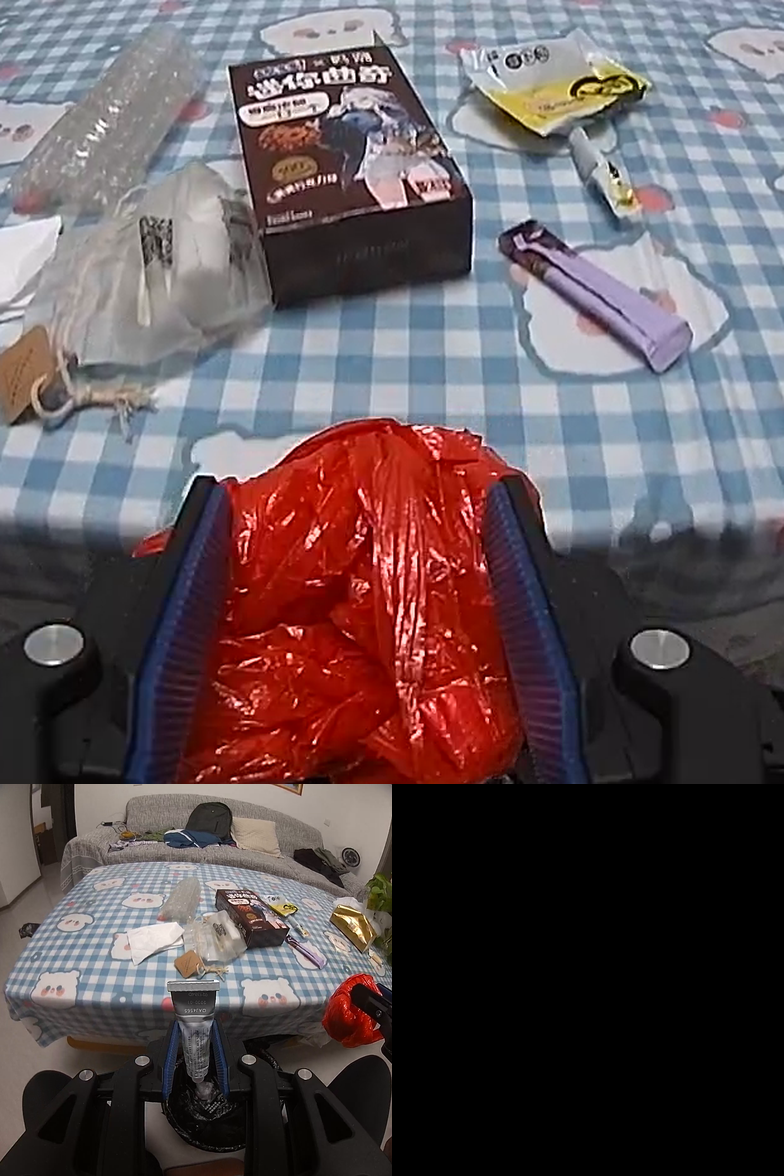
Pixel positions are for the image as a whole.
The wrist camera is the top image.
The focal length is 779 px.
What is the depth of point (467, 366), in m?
0.31
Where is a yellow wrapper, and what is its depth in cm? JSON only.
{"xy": [553, 94], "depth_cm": 44.2}
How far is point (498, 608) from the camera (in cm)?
10.1
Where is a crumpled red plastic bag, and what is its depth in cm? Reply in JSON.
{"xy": [360, 622], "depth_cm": 11.0}
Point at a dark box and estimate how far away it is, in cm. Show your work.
Pixel: (352, 169)
Edges: (250, 188), (449, 154)
Apparent span = sqrt((449 - 250)**2 + (188 - 154)**2) = 202 px
True span ~ 8.9 cm
Depth = focal length * true span / apparent span = 779 * 8.9 / 202 = 34.3 cm
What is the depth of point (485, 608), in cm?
10.9
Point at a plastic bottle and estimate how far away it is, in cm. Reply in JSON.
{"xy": [119, 117], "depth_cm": 40.0}
